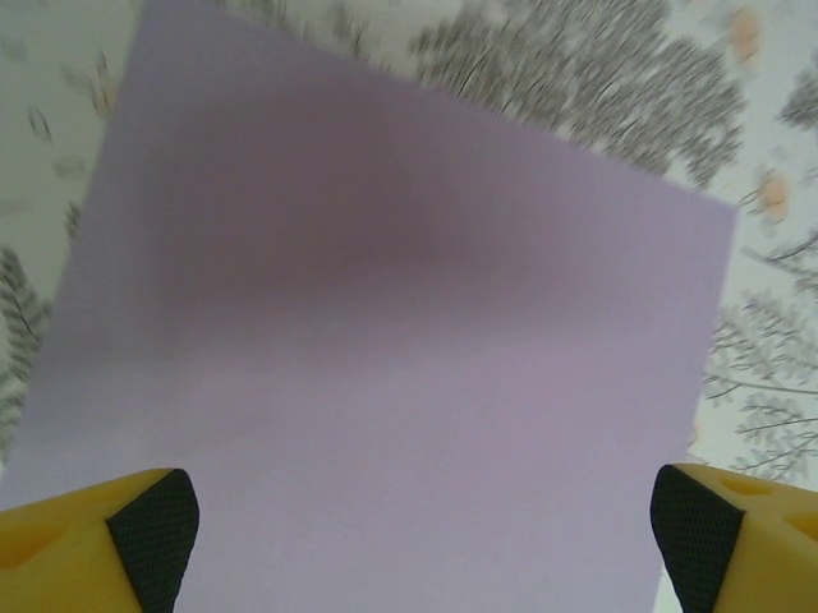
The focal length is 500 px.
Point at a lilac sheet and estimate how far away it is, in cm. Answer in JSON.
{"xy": [384, 332], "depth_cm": 14.3}
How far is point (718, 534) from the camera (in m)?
0.074
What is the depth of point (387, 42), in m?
0.143
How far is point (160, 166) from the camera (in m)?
0.128
